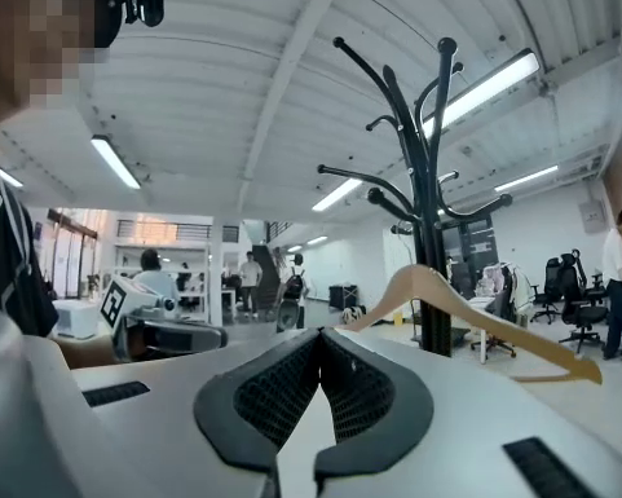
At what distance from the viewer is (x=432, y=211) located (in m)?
0.274

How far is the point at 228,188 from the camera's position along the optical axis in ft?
10.911

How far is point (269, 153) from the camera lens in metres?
2.375

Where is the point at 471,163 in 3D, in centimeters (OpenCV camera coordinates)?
(264.7, -137.0, 247.7)

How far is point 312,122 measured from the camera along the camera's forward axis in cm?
184.8

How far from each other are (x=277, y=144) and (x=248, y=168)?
52.2 centimetres

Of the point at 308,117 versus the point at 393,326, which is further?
the point at 393,326

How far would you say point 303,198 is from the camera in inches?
155.27

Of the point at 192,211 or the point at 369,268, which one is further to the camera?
the point at 369,268

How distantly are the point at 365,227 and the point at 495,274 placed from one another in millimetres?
2946

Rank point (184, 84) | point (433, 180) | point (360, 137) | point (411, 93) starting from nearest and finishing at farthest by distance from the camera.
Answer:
point (433, 180), point (184, 84), point (411, 93), point (360, 137)

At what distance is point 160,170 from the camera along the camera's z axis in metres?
2.504

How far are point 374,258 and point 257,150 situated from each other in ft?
11.568

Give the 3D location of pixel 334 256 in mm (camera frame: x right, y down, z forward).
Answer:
(652, 222, 5448)

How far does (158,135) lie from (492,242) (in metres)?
6.927

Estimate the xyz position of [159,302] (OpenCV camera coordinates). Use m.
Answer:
(-0.220, 0.080, 0.243)

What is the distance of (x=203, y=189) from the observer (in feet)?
10.863

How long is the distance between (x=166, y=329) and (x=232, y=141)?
8.280 ft

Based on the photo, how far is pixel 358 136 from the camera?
81.71 inches

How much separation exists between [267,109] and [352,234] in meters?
3.905

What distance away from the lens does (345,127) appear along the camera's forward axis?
1924 mm

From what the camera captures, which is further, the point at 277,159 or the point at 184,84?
the point at 277,159

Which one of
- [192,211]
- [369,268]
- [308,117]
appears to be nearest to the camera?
[308,117]
